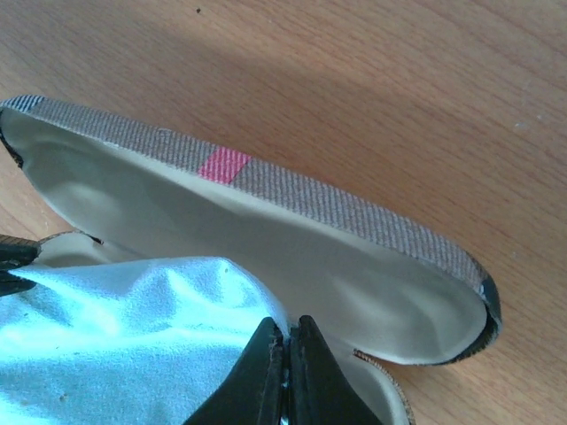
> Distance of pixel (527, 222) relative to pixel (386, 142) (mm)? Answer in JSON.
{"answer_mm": 50}
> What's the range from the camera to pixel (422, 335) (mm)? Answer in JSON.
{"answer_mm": 91}
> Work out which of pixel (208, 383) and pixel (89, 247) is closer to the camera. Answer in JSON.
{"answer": "pixel (208, 383)"}
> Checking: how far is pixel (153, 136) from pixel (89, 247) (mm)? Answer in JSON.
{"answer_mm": 75}
